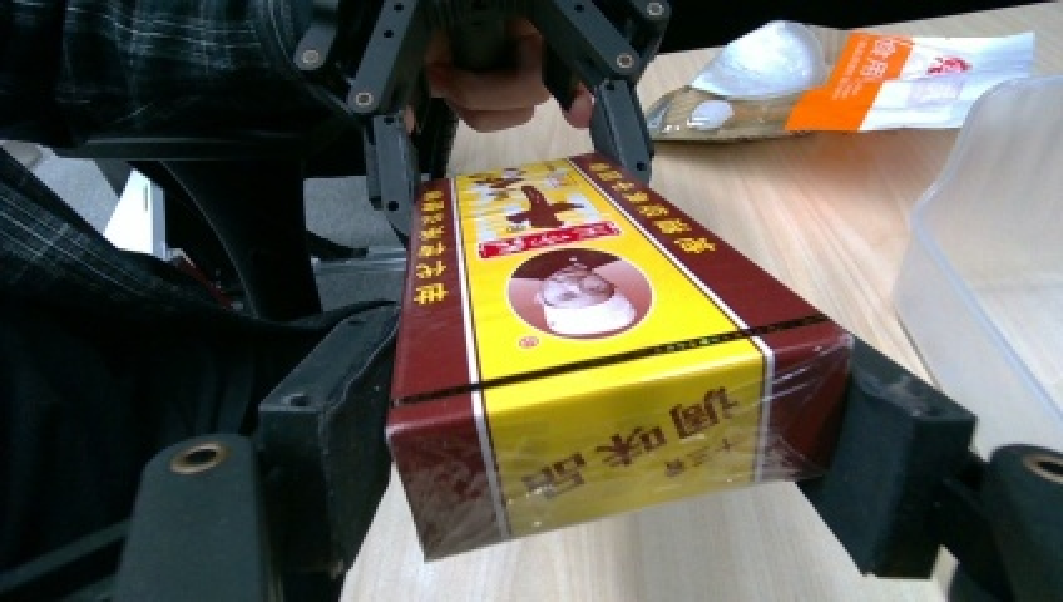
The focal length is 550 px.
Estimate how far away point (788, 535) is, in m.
0.183
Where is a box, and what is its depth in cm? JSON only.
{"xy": [623, 372], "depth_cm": 7.4}
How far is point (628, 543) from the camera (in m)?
0.189
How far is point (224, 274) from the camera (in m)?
1.333
